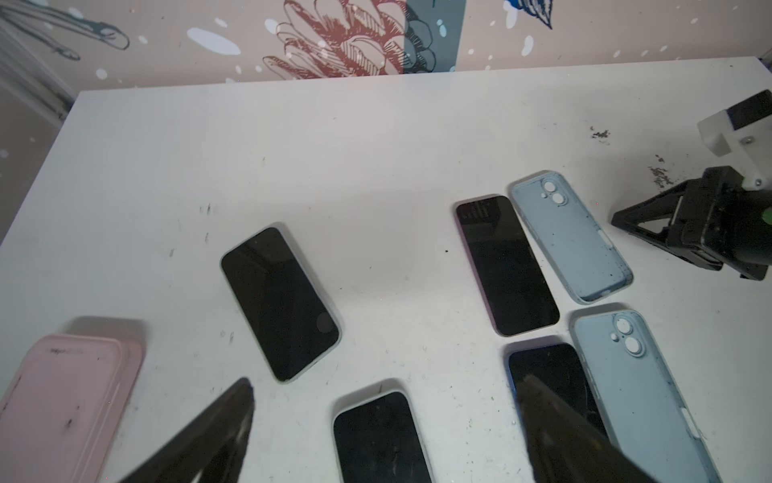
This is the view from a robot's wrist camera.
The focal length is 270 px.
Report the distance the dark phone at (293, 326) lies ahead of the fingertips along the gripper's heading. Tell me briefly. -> Around 14.3 centimetres forward.
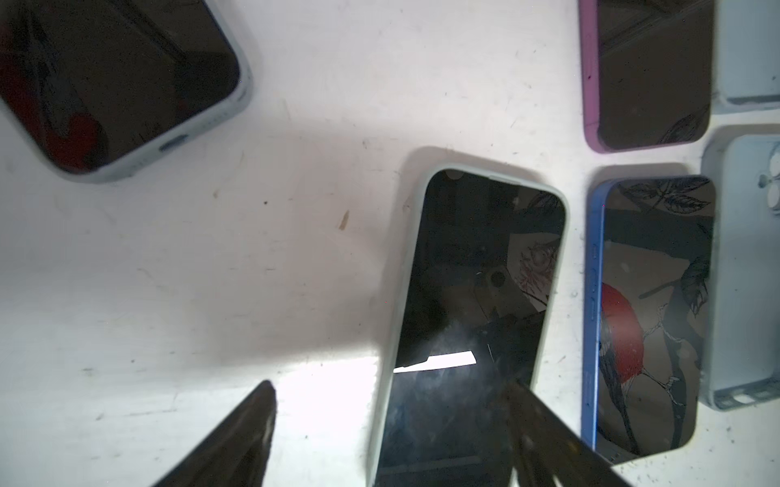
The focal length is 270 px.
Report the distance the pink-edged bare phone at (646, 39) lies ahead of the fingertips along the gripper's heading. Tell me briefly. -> Around 9.6 centimetres forward.
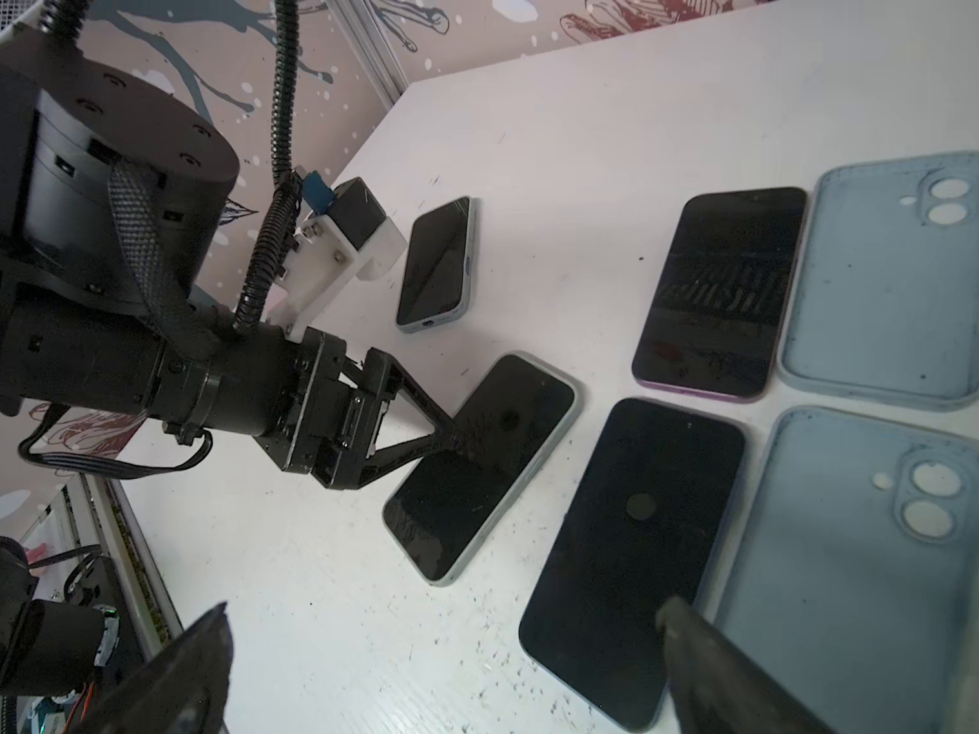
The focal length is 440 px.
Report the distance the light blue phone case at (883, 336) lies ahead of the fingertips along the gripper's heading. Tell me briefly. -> Around 14.8 centimetres forward.
